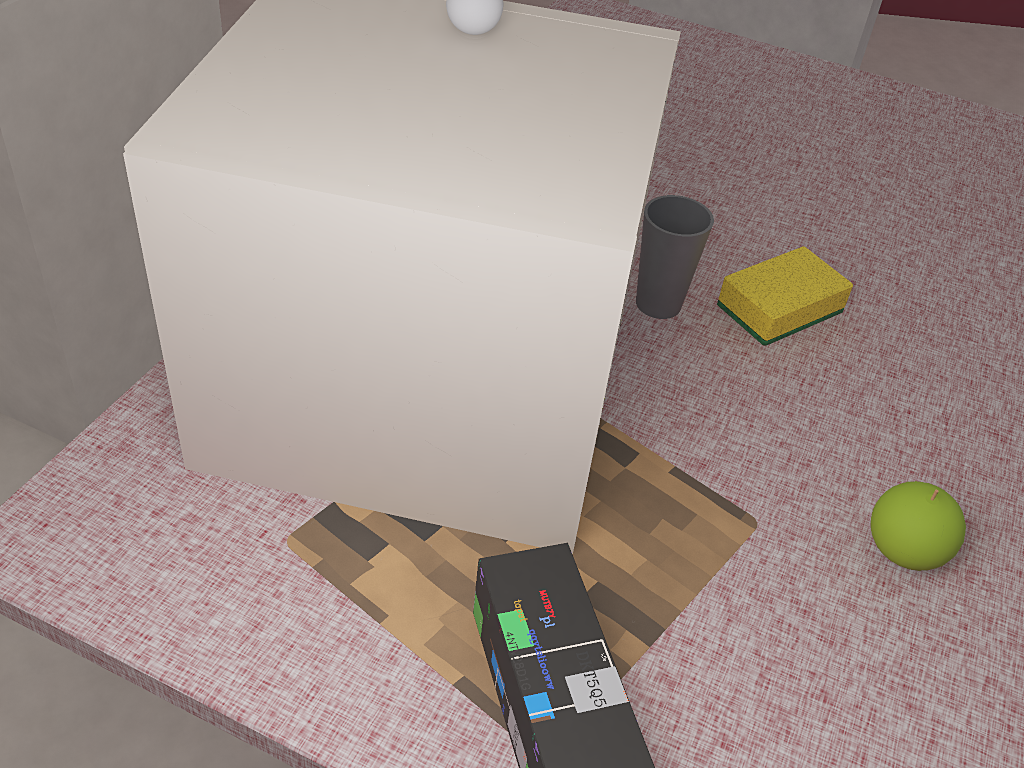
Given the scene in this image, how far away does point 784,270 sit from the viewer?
3.494ft

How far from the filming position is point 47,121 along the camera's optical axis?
162.1 centimetres

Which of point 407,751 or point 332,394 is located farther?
point 332,394

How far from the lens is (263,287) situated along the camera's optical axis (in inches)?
28.11

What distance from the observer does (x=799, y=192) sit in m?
1.236

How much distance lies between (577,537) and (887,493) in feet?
0.810

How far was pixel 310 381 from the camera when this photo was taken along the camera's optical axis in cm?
76.7

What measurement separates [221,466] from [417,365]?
0.726 feet

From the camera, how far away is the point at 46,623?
0.762 meters

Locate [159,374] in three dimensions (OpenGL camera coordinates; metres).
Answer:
(-0.310, 0.008, -0.942)

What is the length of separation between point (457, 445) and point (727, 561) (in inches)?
9.45

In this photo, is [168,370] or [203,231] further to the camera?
[168,370]

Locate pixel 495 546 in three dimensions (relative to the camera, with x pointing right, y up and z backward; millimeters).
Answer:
(-13, -127, -838)

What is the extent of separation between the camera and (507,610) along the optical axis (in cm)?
71.6

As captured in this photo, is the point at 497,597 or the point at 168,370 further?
the point at 168,370

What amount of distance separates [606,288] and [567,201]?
0.199 ft

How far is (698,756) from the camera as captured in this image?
2.384 ft
